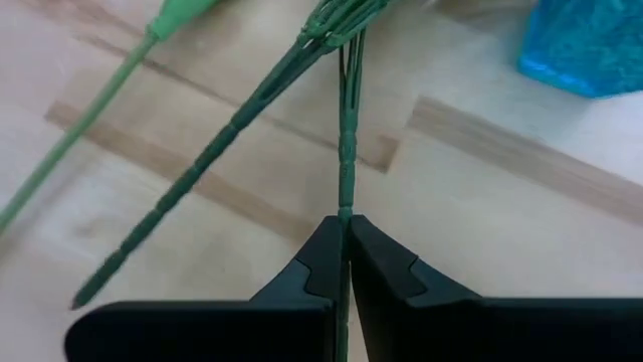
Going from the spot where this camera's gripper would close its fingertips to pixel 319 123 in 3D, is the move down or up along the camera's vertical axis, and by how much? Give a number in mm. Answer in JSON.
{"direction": "up", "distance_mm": 45}

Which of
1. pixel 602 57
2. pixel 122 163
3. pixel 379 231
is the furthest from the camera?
pixel 122 163

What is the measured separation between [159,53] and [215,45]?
29 millimetres

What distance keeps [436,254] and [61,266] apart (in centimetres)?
16.3

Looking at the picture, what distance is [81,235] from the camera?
5.68 inches

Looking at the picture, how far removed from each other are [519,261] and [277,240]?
104 millimetres

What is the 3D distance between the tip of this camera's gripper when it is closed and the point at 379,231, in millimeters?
19

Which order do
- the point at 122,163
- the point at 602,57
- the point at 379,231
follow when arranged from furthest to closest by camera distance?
the point at 122,163 > the point at 602,57 > the point at 379,231

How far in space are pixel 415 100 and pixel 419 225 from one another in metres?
0.060

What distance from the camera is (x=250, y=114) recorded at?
155 millimetres

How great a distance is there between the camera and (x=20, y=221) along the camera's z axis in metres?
0.146

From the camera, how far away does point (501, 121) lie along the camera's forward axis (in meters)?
0.154

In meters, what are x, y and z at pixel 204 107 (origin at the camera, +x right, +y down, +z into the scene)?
(-0.056, -0.035, 0.158)

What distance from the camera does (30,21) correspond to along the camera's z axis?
17.2 cm

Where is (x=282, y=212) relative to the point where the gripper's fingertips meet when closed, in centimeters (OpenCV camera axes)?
(-2.7, -0.4, 3.6)

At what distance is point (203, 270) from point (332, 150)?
7.8cm

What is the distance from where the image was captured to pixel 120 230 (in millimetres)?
145

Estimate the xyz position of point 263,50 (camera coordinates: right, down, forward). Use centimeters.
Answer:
(-2.9, -6.5, 16.5)

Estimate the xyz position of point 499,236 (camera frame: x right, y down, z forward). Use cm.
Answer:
(7.8, 2.5, 14.1)

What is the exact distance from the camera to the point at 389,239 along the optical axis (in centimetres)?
8.6

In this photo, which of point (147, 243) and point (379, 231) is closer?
point (379, 231)

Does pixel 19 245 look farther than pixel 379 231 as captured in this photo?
Yes

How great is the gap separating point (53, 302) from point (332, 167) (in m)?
0.133

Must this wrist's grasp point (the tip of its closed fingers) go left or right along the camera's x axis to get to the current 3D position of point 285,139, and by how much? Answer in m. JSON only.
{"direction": "left", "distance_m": 0.027}

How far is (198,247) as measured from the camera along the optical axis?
142 millimetres

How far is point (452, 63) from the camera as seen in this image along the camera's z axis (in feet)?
0.532
